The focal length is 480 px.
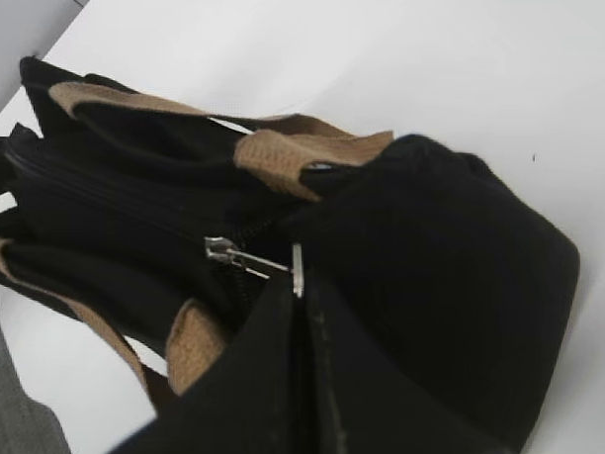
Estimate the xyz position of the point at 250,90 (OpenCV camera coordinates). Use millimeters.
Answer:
(-44, -116, 409)

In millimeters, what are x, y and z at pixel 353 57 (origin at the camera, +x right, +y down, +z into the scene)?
(38, -127, 360)

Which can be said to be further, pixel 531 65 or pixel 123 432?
pixel 123 432

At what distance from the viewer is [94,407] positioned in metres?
0.400

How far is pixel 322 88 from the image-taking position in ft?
1.208

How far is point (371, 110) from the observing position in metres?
0.339

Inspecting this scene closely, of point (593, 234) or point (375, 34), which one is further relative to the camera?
point (375, 34)

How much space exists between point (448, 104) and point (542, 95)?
54mm

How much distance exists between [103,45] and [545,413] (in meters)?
0.553

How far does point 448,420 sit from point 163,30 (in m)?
0.519

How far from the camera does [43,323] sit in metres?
0.465

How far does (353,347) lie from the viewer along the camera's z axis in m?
0.085

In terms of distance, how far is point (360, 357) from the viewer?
8.2 centimetres

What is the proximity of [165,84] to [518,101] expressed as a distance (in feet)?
1.074

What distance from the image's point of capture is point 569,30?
0.282 m

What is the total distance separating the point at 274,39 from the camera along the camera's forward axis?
412mm

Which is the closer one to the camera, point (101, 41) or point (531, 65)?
point (531, 65)

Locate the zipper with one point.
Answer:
[234, 255]
